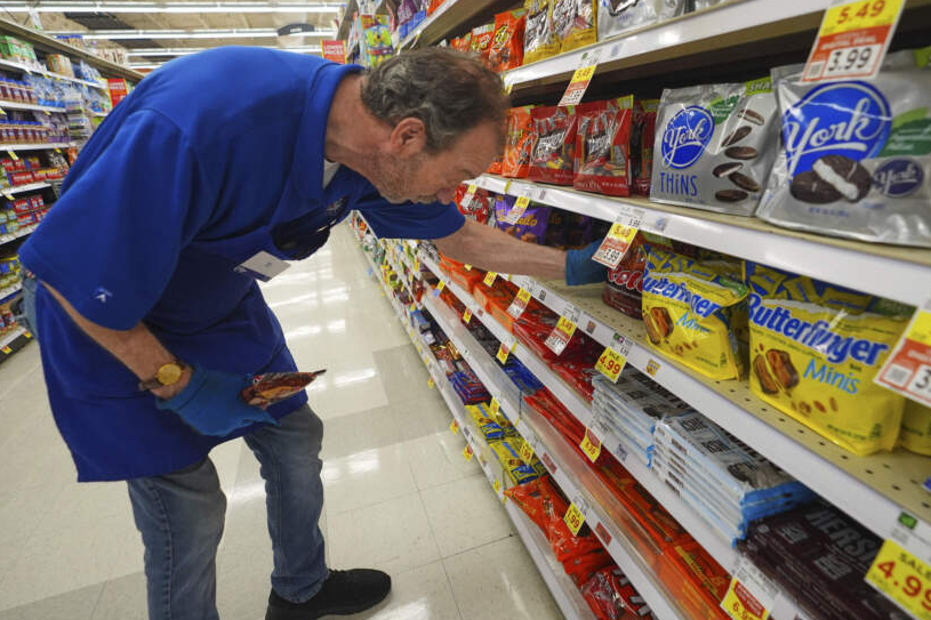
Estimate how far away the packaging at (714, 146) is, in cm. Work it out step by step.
Edges: (718, 83), (718, 212)
Physical span ≈ 18.3 cm
Span in the image = 212 − 83 = 129 px
Focal length ≈ 510 px
Distance from the camera = focal length × physical span / span in the image = 510 × 18.3 / 129 = 72.3 cm
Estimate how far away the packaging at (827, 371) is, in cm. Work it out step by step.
Edges: (747, 264), (893, 448)
Physical span ≈ 27.5 cm
Span in the image = √((893 − 747)² + (448 − 264)²) = 235 px
Distance from the camera = focal length × physical span / span in the image = 510 × 27.5 / 235 = 59.7 cm
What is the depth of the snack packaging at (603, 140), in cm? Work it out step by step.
Edges: (604, 100), (602, 195)
Physical span ≈ 17.8 cm
Span in the image = √((604 − 602)² + (195 − 100)²) = 95 px
Distance from the camera = focal length × physical span / span in the image = 510 × 17.8 / 95 = 95.6 cm
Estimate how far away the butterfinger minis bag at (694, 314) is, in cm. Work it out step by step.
Edges: (718, 259), (718, 381)
Physical span ≈ 18.2 cm
Span in the image = 381 − 259 = 122 px
Distance from the camera = focal length × physical span / span in the image = 510 × 18.2 / 122 = 76.1 cm
